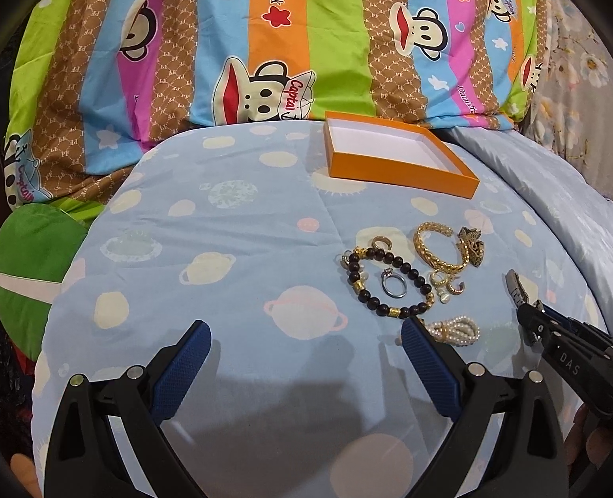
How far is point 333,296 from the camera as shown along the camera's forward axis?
16.4 centimetres

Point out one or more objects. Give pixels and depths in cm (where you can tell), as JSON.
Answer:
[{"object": "striped cartoon-monkey quilt", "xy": [264, 53], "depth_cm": 37.0}, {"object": "pearl bracelet", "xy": [455, 328]}, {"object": "green cushion", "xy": [27, 261]}]

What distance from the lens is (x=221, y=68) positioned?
36.4 centimetres

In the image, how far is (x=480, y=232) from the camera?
0.212m

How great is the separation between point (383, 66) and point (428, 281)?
1.779 ft

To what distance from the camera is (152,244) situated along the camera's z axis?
18.5 cm

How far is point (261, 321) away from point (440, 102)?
0.635 m

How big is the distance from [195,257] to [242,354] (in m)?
0.089

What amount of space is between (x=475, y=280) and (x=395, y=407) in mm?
136

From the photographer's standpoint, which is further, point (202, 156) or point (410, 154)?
point (410, 154)

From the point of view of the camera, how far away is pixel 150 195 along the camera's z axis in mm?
232

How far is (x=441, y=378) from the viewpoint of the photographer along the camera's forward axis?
0.229ft

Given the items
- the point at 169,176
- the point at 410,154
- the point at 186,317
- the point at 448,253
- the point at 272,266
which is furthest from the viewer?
the point at 410,154

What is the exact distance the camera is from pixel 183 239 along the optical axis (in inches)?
7.52

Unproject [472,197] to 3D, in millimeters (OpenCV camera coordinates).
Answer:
(229, -72, 273)

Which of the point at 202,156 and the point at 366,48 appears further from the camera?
the point at 366,48

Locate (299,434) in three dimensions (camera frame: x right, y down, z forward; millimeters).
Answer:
(-4, 98, 101)

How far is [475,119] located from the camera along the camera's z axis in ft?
1.592
